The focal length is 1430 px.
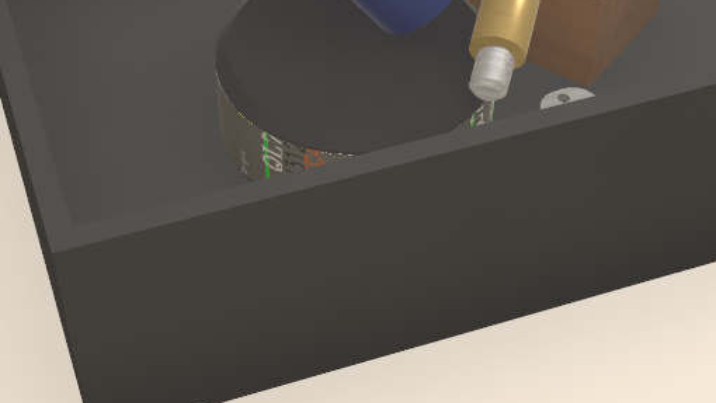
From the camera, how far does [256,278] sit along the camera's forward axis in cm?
35.2

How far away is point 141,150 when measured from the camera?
17.45 inches

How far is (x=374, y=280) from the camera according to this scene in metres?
0.37

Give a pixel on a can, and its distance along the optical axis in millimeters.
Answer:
(336,77), 415 millimeters

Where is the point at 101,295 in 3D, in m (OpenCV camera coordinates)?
(-0.060, 0.022, 0.336)

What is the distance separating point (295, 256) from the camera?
13.81 inches

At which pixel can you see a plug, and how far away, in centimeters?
[503,31], 40.6 centimeters

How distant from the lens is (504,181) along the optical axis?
35.9cm

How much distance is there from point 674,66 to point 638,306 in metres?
0.10

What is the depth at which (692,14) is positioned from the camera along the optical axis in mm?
490

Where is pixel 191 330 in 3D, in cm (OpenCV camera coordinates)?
(-4.2, 3.2, 35.7)

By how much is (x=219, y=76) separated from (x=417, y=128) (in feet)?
0.20

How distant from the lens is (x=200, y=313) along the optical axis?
354 millimetres

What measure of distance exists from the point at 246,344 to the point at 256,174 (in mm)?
71

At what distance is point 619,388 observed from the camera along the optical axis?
15.30 inches
